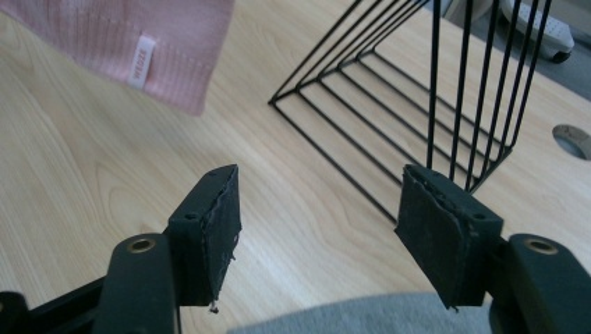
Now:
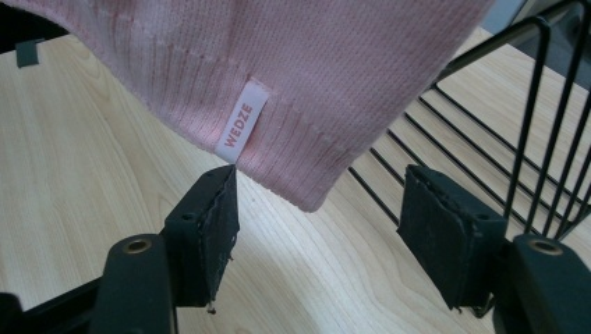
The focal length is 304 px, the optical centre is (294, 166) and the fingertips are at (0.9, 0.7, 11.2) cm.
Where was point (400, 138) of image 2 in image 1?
[344, 98]
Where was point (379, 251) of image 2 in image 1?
[327, 199]
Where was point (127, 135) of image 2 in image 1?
[56, 105]
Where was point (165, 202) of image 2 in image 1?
[102, 169]
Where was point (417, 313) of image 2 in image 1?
[366, 252]
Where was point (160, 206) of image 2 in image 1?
[97, 173]
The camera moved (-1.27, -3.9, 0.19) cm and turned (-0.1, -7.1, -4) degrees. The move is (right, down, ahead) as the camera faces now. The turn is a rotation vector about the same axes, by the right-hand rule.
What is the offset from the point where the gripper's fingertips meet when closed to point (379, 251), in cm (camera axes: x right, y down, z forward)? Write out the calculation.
In image 1: (327, 199)
Lens distortion: small
Corrected for the turn = (327, 199) rotated by (0.1, 7.1, 4) degrees = (363, 203)
Disparity in y = 203 - 251 = -48 px
Pixels from centre = 203 - 166 = 37 px
Depth = (focal length * move down - pixels from centre * move ahead) / disparity = (304 * (-3.9) - 37 * 0.19) / (-48) = (-1185.6 - 7.03) / (-48) = -1192.63 / (-48) = 24.8 cm
Right of the camera = (x - centre x) * depth / focal length = (379 - 294) * 24.8 / 304 = 6.9 cm
Down from the camera = (y - centre y) * depth / focal length = (251 - 166) * 24.8 / 304 = 6.9 cm
From the fingertips = (right, down, depth) - fingertips = (6.9, 6.9, 24.8) - (0.9, 0.7, 11.2) = (6.0, 6.2, 13.6) cm
Between the fingers? no
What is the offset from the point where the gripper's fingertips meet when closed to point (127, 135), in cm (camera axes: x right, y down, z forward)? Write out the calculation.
In image 1: (56, 105)
Lens distortion: small
Corrected for the turn = (56, 105) rotated by (0.1, 7.1, 4) degrees = (116, 96)
Disparity in y = 96 - 135 = -39 px
Pixels from centre = 96 - 166 = -70 px
Depth = (focal length * move down - pixels from centre * move ahead) / disparity = (304 * (-3.9) - (-70) * 0.19) / (-39) = (-1185.6 - (-13.3)) / (-39) = -1172.3 / (-39) = 30.1 cm
Right of the camera ~ -16.7 cm
Down from the camera ~ -3.1 cm
From the fingertips = (right, down, depth) - fingertips = (-16.7, -3.1, 30.1) - (0.9, 0.7, 11.2) = (-17.6, -3.8, 18.9) cm
Between the fingers? no
